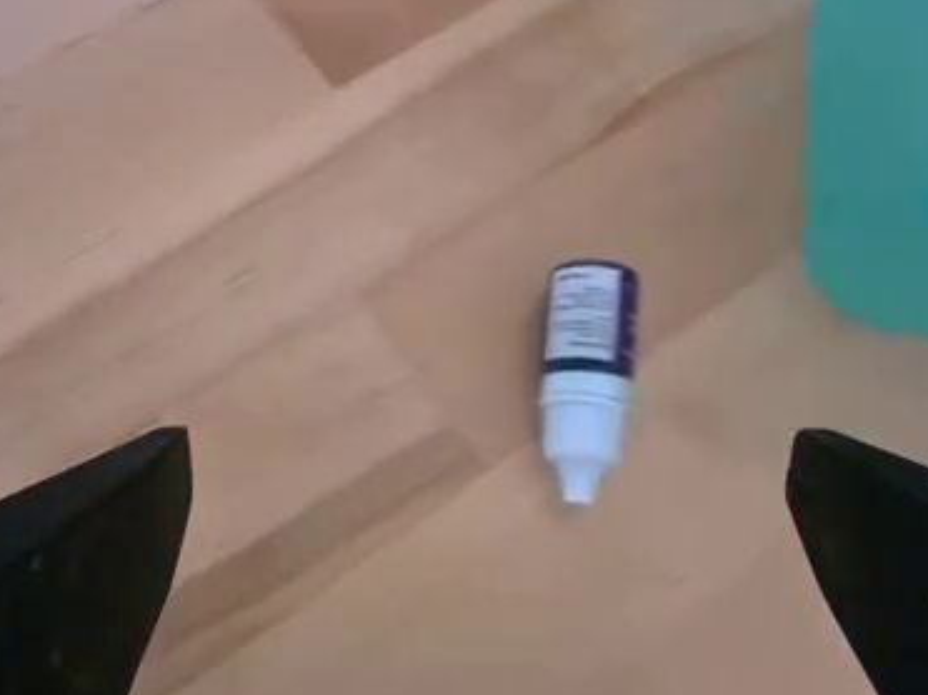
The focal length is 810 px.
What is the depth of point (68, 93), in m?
0.183
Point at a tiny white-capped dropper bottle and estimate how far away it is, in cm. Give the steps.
Pixel: (591, 333)
Opposite edges: (577, 504), (597, 260)
Span in the image = √((597 - 577)² + (504 - 260)²) = 245 px
Real span ≈ 4.7 cm
Depth = focal length × real span / span in the image = 810 × 4.7 / 245 = 15.5 cm
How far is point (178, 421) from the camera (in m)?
0.159
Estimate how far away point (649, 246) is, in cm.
17.7
